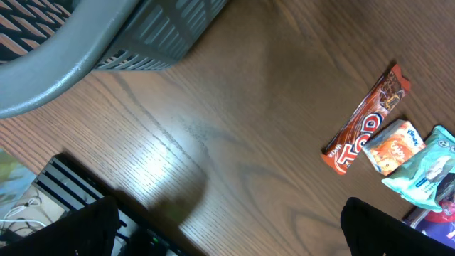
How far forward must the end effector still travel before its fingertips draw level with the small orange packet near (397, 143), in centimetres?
22.0cm
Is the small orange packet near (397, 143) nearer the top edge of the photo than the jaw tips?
yes
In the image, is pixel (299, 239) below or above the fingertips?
below
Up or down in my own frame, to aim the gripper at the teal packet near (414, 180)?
down
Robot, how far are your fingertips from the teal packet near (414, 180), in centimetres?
36.8cm
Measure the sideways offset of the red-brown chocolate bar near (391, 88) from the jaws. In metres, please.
0.238m to the right
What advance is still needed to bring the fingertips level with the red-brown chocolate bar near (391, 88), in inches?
10.2in
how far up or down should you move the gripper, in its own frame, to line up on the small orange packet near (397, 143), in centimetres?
9.4cm down
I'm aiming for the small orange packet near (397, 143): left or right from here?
right
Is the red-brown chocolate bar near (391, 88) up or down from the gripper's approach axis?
down
